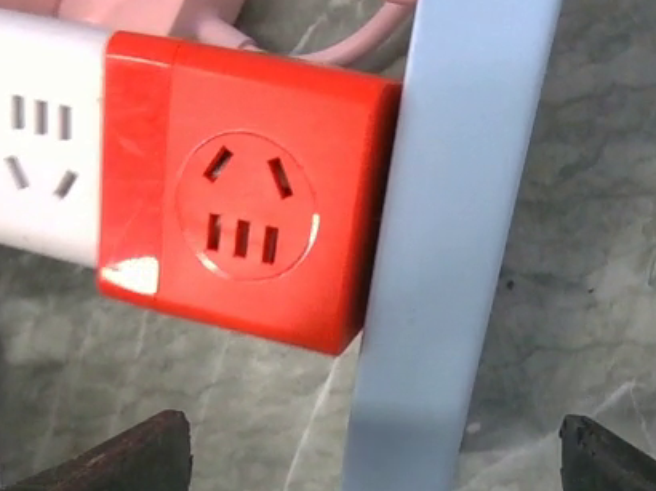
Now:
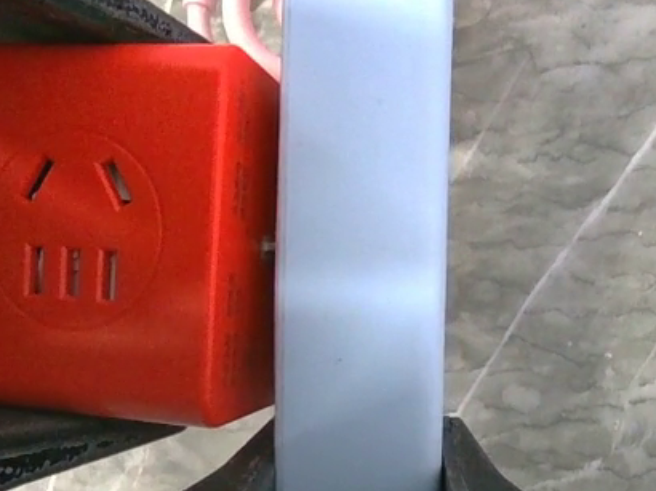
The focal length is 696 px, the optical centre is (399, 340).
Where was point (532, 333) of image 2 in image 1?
out of view
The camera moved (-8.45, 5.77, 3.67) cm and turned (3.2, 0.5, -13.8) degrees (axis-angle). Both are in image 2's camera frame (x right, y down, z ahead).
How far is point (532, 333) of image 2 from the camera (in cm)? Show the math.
Match in image 1: out of view, so can't triangulate
Estimated depth ≈ 18.9 cm
